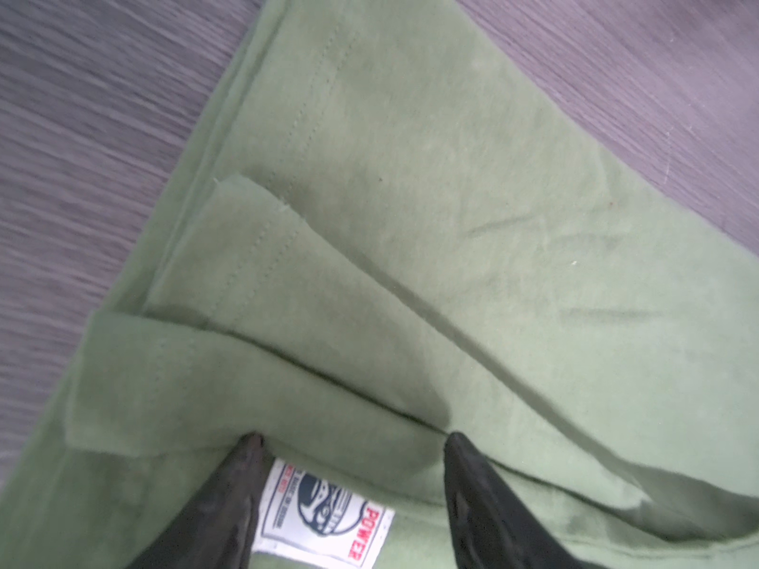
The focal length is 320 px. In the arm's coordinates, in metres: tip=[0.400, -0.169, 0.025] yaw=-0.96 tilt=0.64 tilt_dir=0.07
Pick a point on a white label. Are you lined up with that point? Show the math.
White label: at (322, 522)
Going straight down, the gripper lands at: (338, 452)
Gap right in the image ~ -0.004 m
Gap up in the image ~ -0.020 m
Image right, in the arm's axes = (cos(yaw), sin(yaw)) = (cos(-0.96), sin(-0.96)) = (0.574, -0.819)
Image up, in the arm's axes = (-sin(yaw), cos(yaw)) = (0.819, 0.574)
Move = gap right * image right + gap up * image up = -0.004 * (0.574, -0.819) + (-0.020) * (0.819, 0.574) = (-0.019, -0.008) m
Target = tip + move = (0.400, -0.169) + (-0.019, -0.008) = (0.381, -0.177) m
Distance to move = sqrt((-0.019)**2 + (-0.008)**2) = 0.021 m
Lined up (within 0.02 m)? 0.021 >= 0.02, so no
